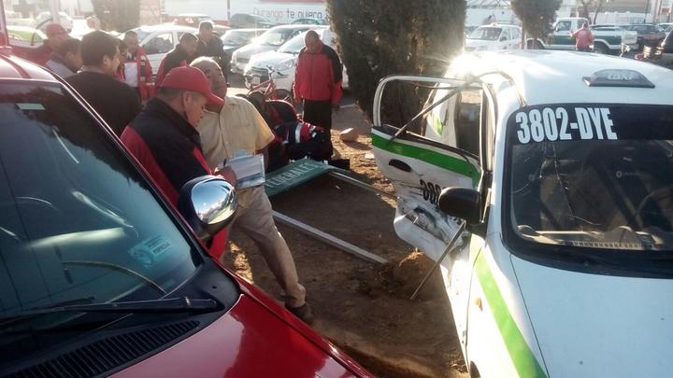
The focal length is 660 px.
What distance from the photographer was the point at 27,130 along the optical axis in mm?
2143

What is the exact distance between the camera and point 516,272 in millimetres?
2828

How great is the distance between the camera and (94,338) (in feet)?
5.76

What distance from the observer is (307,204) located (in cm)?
721

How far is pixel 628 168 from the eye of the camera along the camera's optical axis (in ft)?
10.9

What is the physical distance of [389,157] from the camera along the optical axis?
15.1ft

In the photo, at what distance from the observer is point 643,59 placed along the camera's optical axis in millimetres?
19062

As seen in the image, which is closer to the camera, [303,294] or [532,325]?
[532,325]

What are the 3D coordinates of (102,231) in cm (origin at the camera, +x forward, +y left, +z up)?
(214, 76, -14)

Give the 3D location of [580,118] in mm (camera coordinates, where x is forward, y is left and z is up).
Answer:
(3250, -1195, 347)

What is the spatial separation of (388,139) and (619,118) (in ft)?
5.35

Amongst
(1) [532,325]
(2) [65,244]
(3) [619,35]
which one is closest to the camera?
(2) [65,244]

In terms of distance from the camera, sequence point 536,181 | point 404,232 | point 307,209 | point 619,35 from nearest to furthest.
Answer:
point 536,181
point 404,232
point 307,209
point 619,35

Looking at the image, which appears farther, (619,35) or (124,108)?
(619,35)

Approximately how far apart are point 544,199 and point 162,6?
37.5 m

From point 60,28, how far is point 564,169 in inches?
262

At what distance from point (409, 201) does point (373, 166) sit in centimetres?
429

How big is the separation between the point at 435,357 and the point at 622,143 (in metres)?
1.71

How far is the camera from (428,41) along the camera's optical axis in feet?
28.5

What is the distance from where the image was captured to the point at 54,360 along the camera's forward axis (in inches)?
65.1

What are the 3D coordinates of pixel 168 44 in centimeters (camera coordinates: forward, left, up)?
(1823, 460, 397)

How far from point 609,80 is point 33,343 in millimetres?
2976

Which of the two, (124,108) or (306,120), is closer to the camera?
(124,108)
